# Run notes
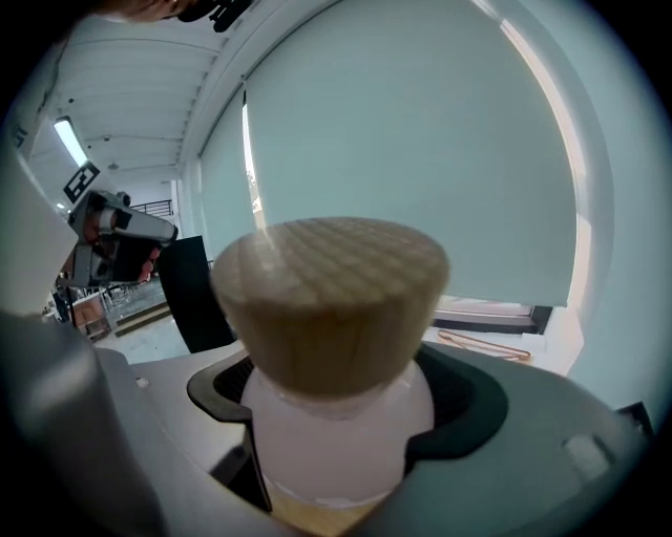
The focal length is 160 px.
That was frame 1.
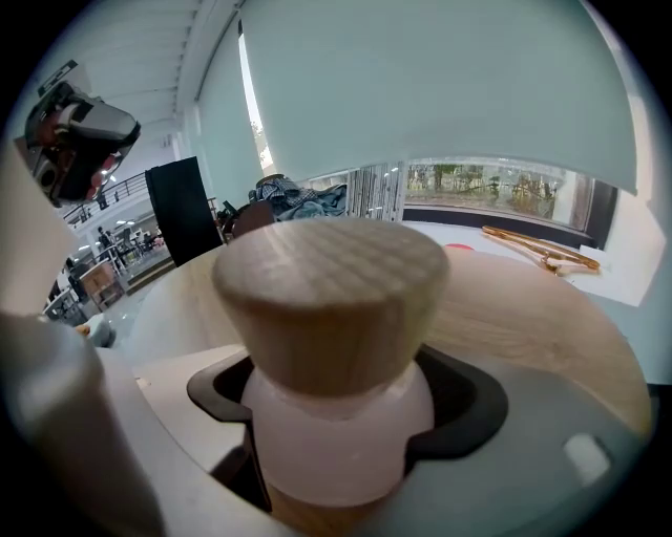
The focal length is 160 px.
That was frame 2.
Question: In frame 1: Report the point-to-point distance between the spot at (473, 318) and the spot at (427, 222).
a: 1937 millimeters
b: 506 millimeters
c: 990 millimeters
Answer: b

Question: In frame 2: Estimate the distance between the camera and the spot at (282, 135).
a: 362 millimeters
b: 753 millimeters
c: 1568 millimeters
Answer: b

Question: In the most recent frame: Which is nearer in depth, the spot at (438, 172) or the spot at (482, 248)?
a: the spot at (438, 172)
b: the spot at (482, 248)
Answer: b

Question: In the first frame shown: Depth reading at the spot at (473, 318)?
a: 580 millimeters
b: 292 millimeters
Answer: a

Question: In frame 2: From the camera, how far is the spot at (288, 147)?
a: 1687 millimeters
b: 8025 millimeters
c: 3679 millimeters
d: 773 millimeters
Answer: d

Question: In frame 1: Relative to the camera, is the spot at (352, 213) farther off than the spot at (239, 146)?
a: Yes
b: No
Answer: b

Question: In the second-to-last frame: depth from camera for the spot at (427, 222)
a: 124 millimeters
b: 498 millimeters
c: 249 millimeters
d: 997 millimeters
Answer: b

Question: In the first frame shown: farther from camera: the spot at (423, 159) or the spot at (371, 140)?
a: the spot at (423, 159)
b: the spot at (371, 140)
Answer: b

